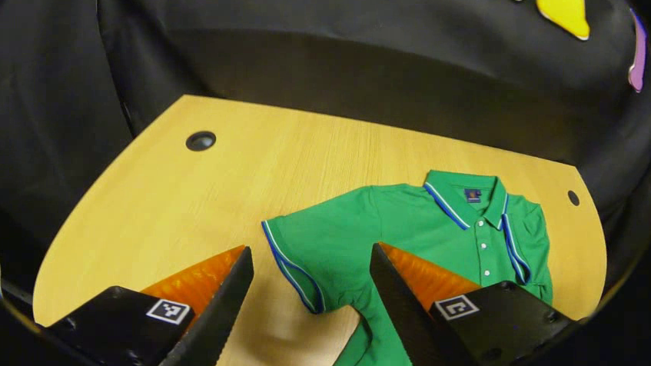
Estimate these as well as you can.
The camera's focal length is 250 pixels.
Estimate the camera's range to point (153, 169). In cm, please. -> Somewhere near 31.9 cm.
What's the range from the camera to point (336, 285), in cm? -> Its depth is about 23.6 cm.
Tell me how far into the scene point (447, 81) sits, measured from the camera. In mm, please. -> I'd estimate 333 mm.
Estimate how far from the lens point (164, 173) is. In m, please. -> Roughly 0.319 m.
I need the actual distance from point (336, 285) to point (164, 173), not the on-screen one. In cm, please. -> Around 30.1 cm, point to point.
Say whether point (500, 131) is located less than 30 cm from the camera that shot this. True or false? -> False
